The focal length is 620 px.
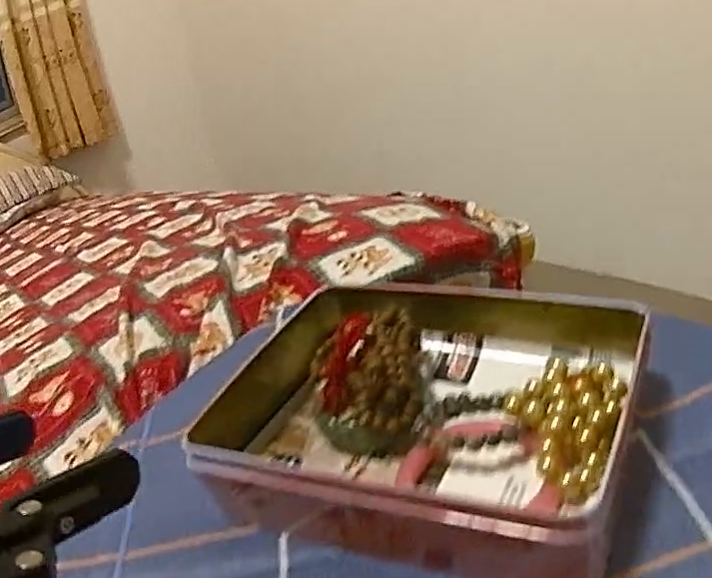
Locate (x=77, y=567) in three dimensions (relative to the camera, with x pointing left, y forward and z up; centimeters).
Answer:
(15.7, 28.1, -13.6)

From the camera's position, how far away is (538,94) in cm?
141.8

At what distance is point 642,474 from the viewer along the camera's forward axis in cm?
24.9

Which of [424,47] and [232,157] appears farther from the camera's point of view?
[232,157]

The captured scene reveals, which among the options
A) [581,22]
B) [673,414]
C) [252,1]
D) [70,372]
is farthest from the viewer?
[252,1]

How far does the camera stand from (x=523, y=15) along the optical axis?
1349 millimetres

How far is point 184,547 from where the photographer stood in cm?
28.0

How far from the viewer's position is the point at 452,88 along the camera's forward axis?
1592mm

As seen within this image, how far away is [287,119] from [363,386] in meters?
1.954

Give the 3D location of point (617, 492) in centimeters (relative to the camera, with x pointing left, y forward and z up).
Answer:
(-10.7, 22.5, -8.2)

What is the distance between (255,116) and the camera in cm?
224.2

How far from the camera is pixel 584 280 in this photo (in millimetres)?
1547

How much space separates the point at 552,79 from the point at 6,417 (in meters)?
1.421

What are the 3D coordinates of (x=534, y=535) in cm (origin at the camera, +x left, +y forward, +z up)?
(-6.1, 19.2, -8.5)

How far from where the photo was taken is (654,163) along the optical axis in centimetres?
127.4

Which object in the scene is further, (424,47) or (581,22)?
(424,47)

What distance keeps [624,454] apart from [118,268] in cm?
72.7

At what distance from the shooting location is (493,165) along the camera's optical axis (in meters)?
1.606

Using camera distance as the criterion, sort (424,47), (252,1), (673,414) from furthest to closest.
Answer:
(252,1) → (424,47) → (673,414)

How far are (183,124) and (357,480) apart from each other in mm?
2460

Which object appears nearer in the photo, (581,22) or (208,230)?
(208,230)

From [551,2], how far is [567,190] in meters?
0.487
